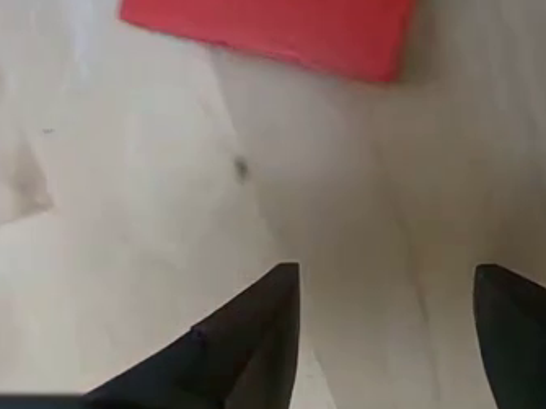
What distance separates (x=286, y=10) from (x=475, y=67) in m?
0.041

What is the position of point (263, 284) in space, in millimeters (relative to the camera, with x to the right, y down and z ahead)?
(-1, 14, 95)

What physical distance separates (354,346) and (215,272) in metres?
0.035

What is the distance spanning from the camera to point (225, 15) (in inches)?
3.61

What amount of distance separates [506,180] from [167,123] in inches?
2.87

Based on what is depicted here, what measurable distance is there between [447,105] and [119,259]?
80mm

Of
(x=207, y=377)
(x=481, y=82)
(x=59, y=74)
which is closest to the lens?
(x=207, y=377)

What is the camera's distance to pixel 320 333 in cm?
11.8

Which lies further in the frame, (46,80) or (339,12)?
(46,80)

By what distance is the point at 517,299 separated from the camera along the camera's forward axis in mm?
83

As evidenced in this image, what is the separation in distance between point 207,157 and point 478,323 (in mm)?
66

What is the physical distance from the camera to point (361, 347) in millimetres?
116

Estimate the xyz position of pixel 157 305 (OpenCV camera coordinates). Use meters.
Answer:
(-0.026, 0.023, 0.126)

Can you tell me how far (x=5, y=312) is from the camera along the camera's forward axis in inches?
5.34

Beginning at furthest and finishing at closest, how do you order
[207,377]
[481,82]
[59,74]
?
[59,74] > [481,82] > [207,377]

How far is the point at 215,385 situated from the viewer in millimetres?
62

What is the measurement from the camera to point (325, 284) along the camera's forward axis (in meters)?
0.115

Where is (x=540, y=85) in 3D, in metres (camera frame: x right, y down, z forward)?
(0.053, -0.024, 0.099)

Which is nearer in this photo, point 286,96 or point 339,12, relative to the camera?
point 339,12

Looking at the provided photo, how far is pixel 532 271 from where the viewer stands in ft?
0.343

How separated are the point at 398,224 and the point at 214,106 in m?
0.046

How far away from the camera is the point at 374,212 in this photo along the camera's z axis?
11.1 cm

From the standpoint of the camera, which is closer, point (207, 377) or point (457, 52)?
point (207, 377)
